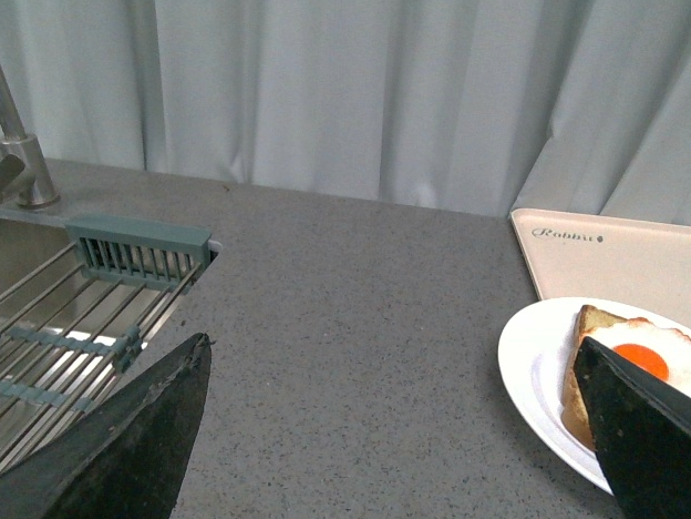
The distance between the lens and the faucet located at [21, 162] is 58.2 centimetres.
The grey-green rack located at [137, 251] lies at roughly 58.2 centimetres from the camera.
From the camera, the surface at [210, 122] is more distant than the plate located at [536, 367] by 28.2 centimetres.
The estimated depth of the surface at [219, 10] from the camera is 58.4 centimetres.
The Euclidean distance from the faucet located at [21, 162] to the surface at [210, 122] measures 25.4 centimetres.
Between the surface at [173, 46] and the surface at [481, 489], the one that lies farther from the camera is the surface at [173, 46].
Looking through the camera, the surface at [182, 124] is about 68.3 centimetres away.
